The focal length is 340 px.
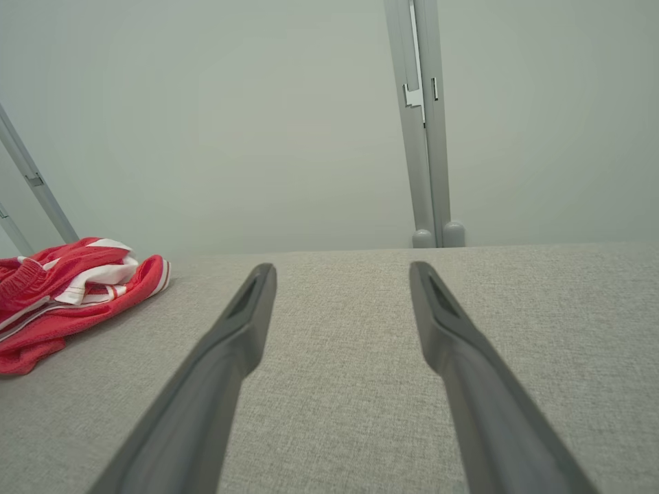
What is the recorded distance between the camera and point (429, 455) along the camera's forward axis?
15.7cm

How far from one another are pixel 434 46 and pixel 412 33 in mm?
37

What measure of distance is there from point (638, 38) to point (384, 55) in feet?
1.09

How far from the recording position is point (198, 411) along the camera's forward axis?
2.48 inches

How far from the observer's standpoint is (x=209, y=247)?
0.81 metres

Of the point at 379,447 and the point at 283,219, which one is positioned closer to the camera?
the point at 379,447

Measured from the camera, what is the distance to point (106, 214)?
2.819ft

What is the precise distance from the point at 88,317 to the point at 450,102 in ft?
1.81

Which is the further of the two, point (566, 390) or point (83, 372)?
point (83, 372)

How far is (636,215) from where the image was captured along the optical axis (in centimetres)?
51.6

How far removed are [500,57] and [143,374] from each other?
1.897ft

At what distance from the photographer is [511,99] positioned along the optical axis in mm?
497

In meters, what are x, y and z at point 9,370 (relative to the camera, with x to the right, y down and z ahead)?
(-0.280, 0.108, 0.287)

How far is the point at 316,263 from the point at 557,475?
1.043 ft

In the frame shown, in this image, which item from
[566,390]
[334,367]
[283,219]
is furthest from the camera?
[283,219]

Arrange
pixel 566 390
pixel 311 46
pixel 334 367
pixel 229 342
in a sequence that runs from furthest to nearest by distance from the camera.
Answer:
pixel 311 46
pixel 334 367
pixel 566 390
pixel 229 342

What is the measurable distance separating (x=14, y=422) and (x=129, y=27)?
66.1 centimetres

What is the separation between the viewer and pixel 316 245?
0.71m

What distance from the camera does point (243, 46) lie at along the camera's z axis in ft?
1.86

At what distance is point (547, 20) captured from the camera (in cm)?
44.0

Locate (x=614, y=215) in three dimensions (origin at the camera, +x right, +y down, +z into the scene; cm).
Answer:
(45.4, -5.1, 52.5)

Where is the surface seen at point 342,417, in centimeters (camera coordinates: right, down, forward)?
(0.8, 9.3, 18.4)

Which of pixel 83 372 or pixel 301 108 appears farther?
pixel 301 108
